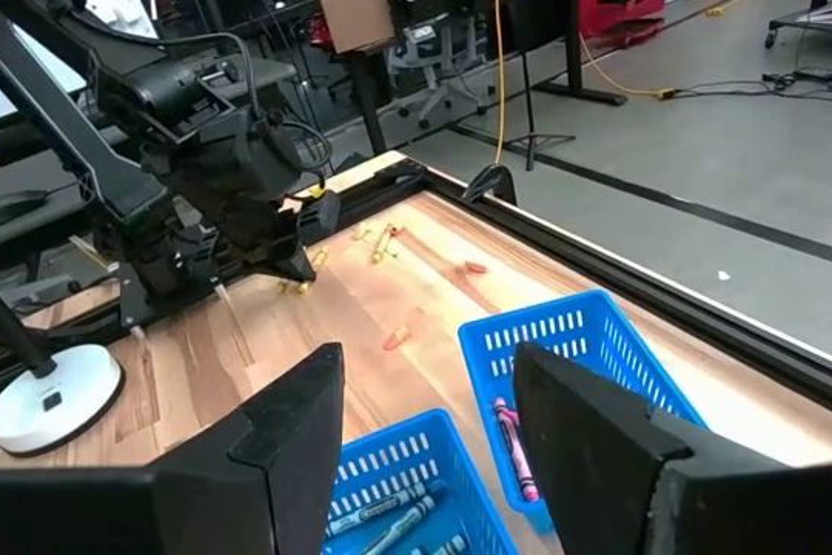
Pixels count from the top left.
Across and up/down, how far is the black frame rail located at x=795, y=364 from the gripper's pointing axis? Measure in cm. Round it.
Move 26 centimeters right and 11 centimeters down.
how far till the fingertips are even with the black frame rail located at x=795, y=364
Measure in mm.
192 millimeters in the pointing direction.
